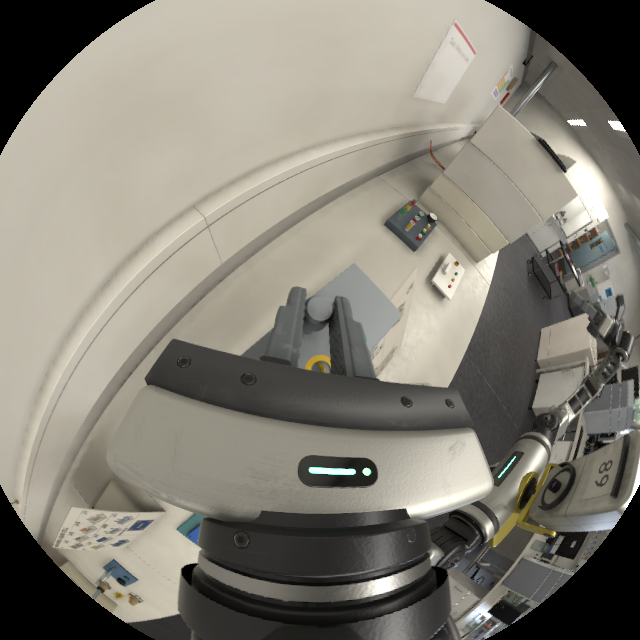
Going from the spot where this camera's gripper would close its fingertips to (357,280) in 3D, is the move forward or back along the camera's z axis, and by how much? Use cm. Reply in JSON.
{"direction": "forward", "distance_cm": 5.9}

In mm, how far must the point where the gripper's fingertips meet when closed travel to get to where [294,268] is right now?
473

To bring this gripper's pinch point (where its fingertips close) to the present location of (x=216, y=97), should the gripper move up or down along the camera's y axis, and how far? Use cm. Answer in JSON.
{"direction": "up", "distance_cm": 32.3}

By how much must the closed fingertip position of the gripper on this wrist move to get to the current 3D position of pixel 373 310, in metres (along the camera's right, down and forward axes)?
(0.053, 0.002, 0.053)

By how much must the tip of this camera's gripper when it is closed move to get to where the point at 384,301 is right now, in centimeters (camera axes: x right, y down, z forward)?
(6.6, -0.7, 5.9)

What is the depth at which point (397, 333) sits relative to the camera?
1.555 ft

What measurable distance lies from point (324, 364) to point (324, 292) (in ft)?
0.26

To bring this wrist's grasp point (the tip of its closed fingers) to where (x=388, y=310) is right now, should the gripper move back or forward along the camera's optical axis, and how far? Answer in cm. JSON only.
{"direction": "forward", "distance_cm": 5.7}

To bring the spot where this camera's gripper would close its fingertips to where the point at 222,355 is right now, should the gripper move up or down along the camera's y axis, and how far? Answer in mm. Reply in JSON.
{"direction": "down", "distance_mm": 22}

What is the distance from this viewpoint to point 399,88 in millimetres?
381

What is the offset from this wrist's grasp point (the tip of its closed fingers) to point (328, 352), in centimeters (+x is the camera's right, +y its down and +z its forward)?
(0.9, 4.0, 3.4)

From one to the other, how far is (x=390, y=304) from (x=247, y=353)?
0.473ft

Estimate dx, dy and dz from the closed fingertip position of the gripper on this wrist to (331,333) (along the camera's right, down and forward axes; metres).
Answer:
(0.009, 0.020, -0.019)

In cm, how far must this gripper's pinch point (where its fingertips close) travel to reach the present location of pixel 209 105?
35.3

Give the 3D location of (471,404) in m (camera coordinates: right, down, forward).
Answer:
(1.430, 0.797, 1.591)

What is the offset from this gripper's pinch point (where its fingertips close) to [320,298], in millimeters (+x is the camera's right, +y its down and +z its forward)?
(2, -2, -16)

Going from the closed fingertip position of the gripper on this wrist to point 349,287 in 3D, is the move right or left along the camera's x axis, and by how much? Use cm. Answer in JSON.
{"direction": "right", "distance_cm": 3.0}

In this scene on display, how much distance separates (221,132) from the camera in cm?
24.3

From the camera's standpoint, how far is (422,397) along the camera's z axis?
6.8 cm
